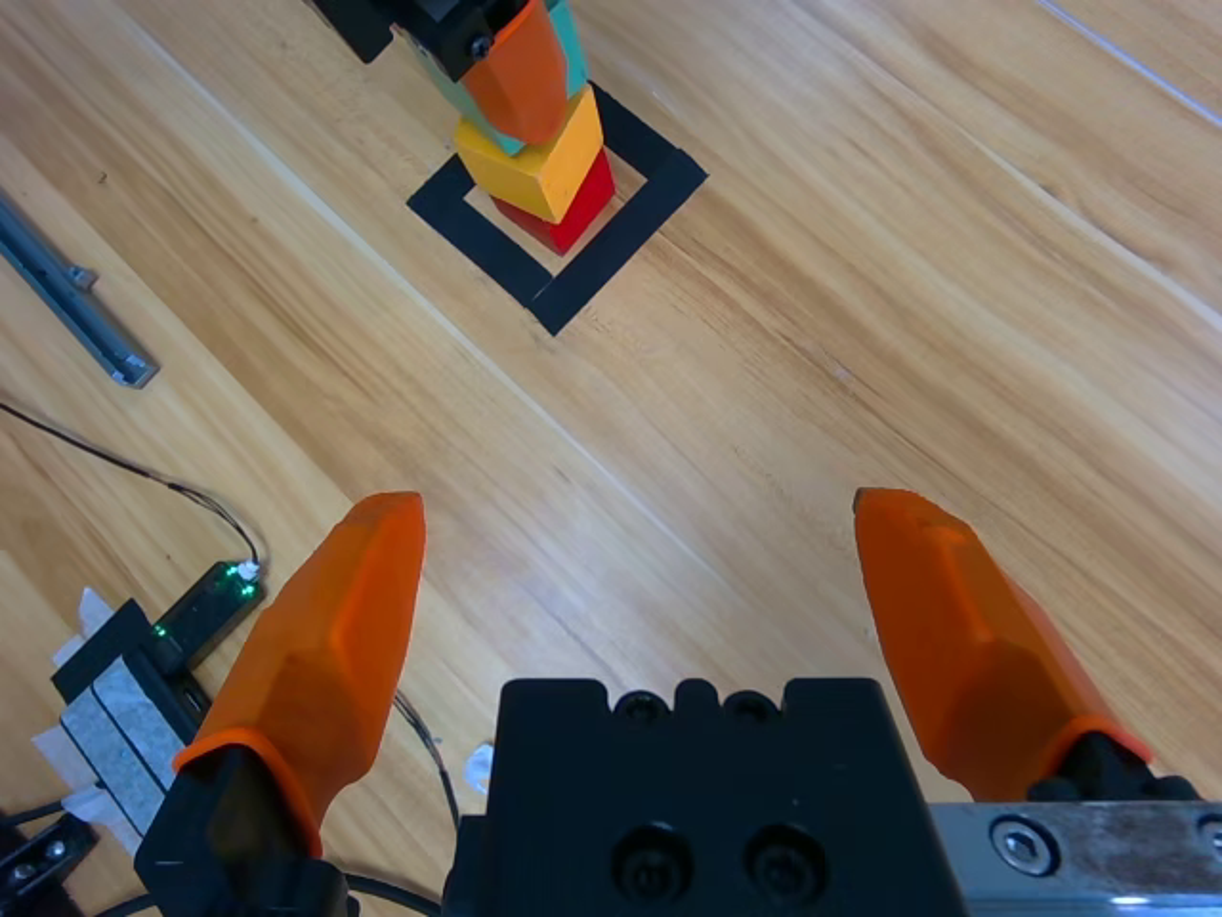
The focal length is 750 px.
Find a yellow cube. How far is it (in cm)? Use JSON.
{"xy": [541, 180], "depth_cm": 27.4}
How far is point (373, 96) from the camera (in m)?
0.369
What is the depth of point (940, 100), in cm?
33.0
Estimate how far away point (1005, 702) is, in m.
0.101
